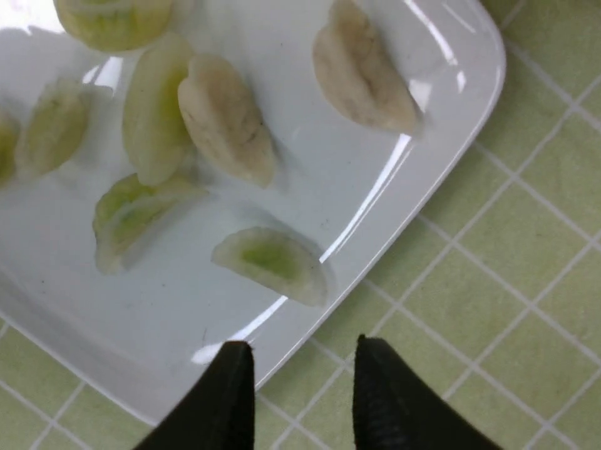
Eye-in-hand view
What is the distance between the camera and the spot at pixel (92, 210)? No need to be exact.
~27 centimeters.

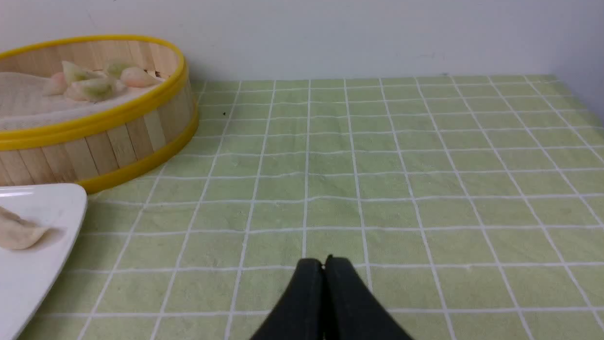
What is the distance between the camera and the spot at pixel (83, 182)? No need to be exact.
~41 centimeters.

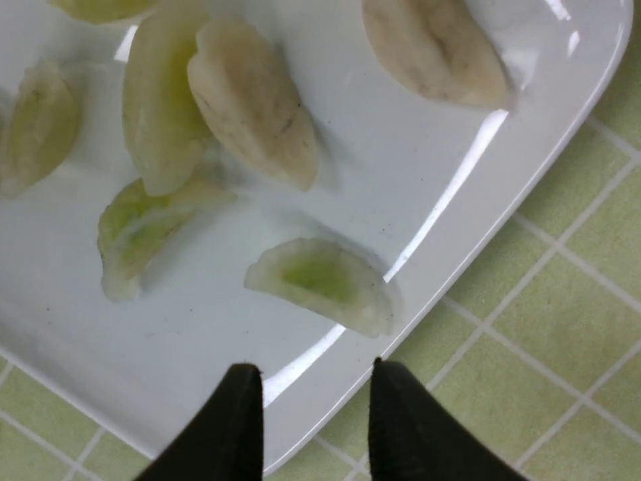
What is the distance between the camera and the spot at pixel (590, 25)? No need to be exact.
~18 centimeters.

